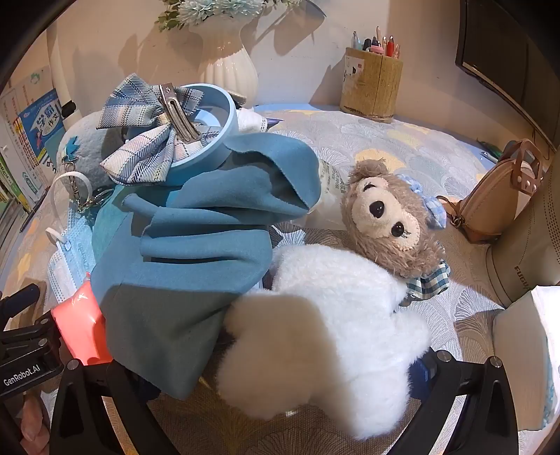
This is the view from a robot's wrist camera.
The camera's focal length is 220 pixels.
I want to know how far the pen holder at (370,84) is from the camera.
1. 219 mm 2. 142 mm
1

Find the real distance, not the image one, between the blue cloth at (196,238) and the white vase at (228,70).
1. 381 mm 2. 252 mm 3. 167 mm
2

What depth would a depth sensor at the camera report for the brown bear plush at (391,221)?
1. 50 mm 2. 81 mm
2

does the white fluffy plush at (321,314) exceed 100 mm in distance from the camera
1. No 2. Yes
1

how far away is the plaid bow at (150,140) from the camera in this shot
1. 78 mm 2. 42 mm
1

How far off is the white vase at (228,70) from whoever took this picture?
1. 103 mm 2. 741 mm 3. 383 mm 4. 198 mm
4

